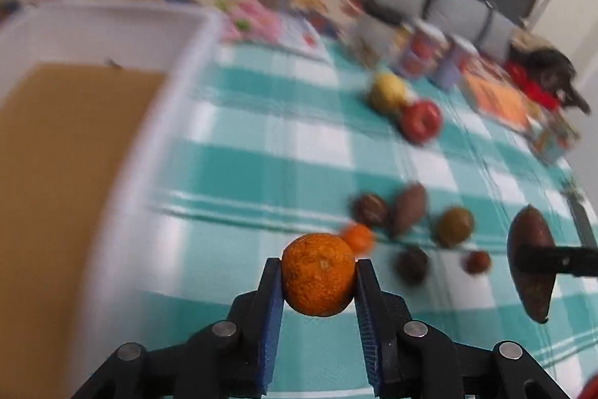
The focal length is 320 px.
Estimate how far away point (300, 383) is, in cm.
21.9
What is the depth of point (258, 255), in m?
0.28
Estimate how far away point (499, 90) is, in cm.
71.5
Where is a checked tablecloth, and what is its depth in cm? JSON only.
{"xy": [268, 133], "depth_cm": 38.4}
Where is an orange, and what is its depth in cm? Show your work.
Position in the image: (317, 283)
Edges: (318, 233), (318, 317)
Size in pixels = 317 - 233 = 84 px
Physical size ≈ 3.1 cm
Distance = focal length * physical size / size in pixels = 320 * 3.1 / 84 = 11.8 cm
